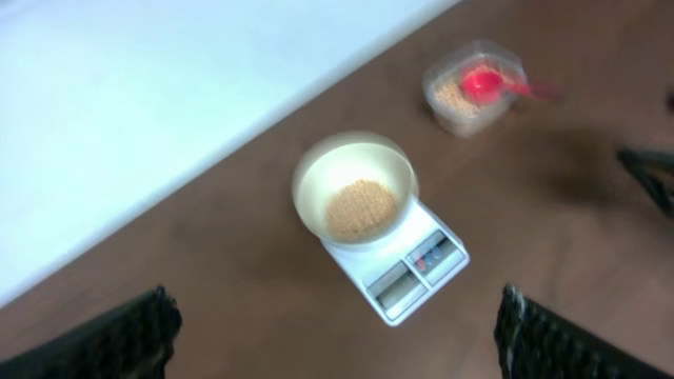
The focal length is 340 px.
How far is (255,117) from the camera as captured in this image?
27.04 inches

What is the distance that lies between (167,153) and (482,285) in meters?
0.566

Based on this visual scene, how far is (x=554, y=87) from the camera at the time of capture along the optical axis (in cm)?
64.4

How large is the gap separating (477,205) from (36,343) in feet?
2.452

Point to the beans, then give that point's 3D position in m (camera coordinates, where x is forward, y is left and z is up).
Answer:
(361, 207), at (0.524, -0.034, -0.028)

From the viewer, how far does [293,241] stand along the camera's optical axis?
1.860ft

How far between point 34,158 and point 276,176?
1.186 feet

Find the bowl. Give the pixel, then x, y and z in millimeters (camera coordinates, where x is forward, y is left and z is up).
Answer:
(313,171), at (513, 39, 27)

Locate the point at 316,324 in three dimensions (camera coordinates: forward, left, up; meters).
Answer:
(0.487, 0.033, -0.193)

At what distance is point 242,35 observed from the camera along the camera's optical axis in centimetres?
57.0

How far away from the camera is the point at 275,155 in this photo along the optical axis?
67.9 cm

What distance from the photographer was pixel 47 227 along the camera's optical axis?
0.566 meters

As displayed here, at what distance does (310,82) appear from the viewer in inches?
28.26

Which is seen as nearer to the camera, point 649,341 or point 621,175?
point 649,341

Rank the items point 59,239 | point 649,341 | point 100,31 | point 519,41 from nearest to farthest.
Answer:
1. point 649,341
2. point 100,31
3. point 59,239
4. point 519,41

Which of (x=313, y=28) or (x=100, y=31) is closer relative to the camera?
(x=100, y=31)

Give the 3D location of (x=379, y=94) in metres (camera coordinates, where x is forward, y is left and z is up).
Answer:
(0.720, -0.084, 0.200)

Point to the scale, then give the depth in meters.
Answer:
(419, 275), 0.482 meters

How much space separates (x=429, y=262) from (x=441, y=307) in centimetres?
6.3

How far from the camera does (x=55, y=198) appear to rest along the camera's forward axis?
545 millimetres
